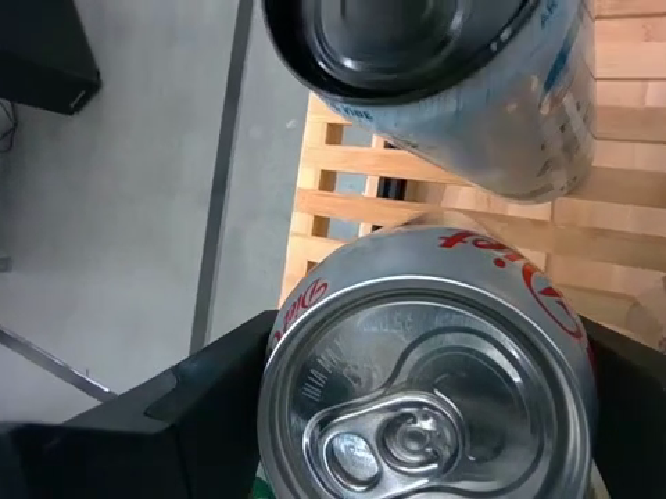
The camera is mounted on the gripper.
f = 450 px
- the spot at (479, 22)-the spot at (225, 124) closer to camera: The spot at (479, 22).
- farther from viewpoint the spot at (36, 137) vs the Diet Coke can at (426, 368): The spot at (36, 137).
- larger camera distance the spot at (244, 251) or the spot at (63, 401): The spot at (63, 401).
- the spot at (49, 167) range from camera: 7.2 ft.
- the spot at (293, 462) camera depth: 0.3 ft.
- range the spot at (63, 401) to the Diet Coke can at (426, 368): 8.2 ft.
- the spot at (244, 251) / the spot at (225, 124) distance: 1.5 ft.
